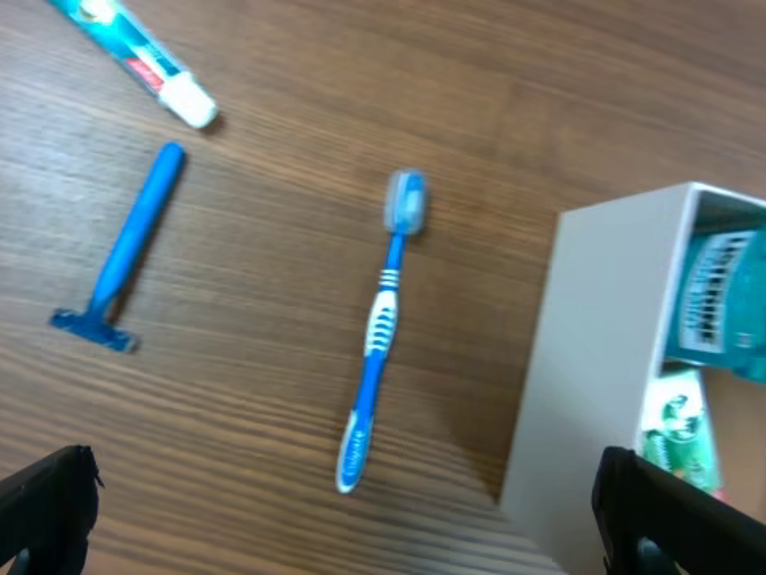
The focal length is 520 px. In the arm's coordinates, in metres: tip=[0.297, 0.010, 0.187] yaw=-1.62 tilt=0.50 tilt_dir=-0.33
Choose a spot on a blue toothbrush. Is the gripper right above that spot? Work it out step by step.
Blue toothbrush: at (406, 190)
Spot straight below the gripper: (292, 354)
Error right in the picture: about 0.059 m
Error up in the picture: about 0.090 m
Picture right, in the arm's axes = (cos(yaw), sin(yaw)) = (cos(-1.62), sin(-1.62)) = (-0.049, -0.999)
Picture up, in the arm's axes = (-sin(yaw), cos(yaw)) = (0.999, -0.049)
Move = error right * picture right + error up * picture up = 0.059 * (-0.049, -0.999) + 0.090 * (0.999, -0.049) = (0.087, -0.063) m
Target = tip + move = (0.297, 0.010) + (0.087, -0.063) = (0.384, -0.053) m
Distance to move = sqrt(0.087^2 + (-0.063)^2) = 0.107 m
Lined up (within 0.02 m)? 0.107 >= 0.02, so no
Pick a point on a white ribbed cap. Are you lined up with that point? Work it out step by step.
White ribbed cap: at (185, 98)
Spot straight below the gripper: (292, 354)
Error right in the picture: about -0.058 m
Error up in the picture: about 0.134 m
Picture right, in the arm's axes = (cos(yaw), sin(yaw)) = (cos(-1.62), sin(-1.62)) = (-0.049, -0.999)
Picture up, in the arm's axes = (-sin(yaw), cos(yaw)) = (0.999, -0.049)
Move = error right * picture right + error up * picture up = -0.058 * (-0.049, -0.999) + 0.134 * (0.999, -0.049) = (0.137, 0.051) m
Target = tip + move = (0.297, 0.010) + (0.137, 0.051) = (0.434, 0.061) m
Distance to move = sqrt(0.137^2 + 0.051^2) = 0.146 m
Lined up (within 0.02 m)? 0.146 >= 0.02, so no
